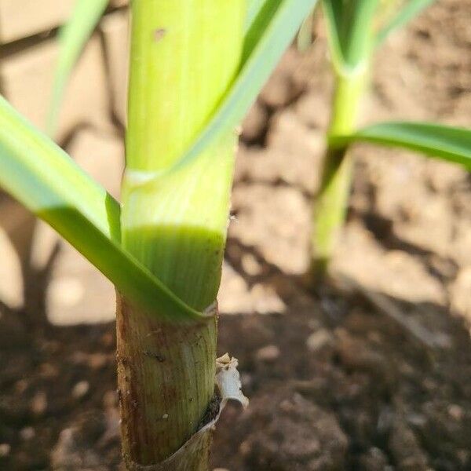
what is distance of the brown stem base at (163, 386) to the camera ~167 mm.
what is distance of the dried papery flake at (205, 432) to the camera ~175 mm.
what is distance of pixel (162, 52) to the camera ~140 mm.
